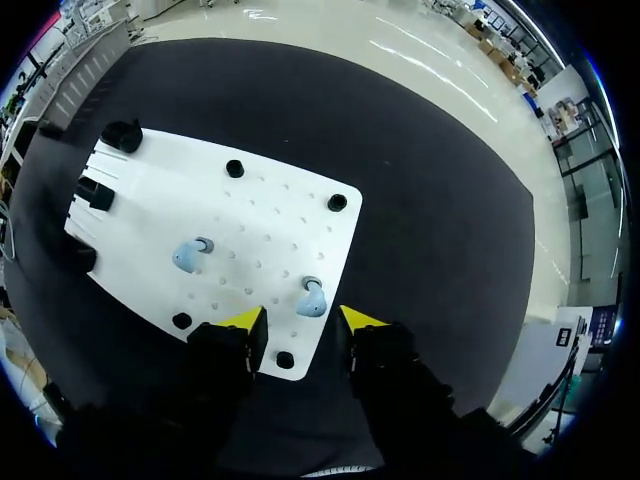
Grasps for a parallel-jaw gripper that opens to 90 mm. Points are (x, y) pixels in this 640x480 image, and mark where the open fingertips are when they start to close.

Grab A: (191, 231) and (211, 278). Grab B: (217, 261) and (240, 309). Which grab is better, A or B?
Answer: A

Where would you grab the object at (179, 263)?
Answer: [[178, 244], [221, 261]]

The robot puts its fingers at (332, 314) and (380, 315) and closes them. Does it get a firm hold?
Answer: No

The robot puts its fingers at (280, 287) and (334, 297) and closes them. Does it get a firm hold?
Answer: Yes

